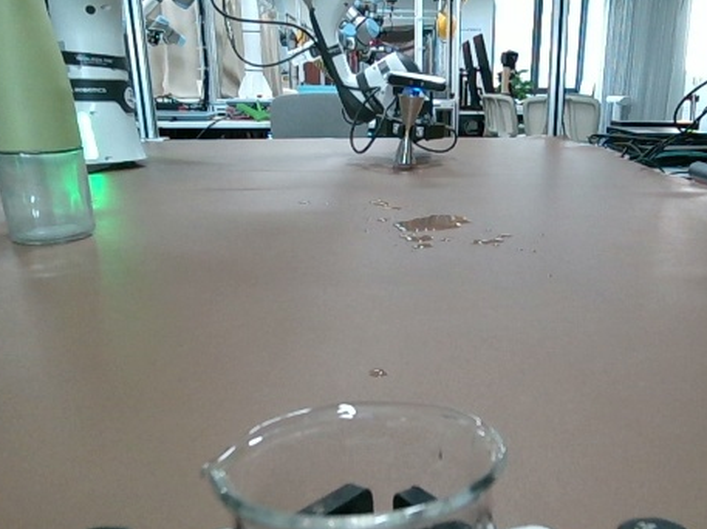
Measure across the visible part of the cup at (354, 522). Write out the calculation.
Physical size ≈ 4.6 cm
Edges: (234, 522), (492, 522)
Apparent size = 492 - 234 = 258 px
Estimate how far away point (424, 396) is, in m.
0.282
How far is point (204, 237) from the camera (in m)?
0.581
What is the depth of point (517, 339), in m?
0.348
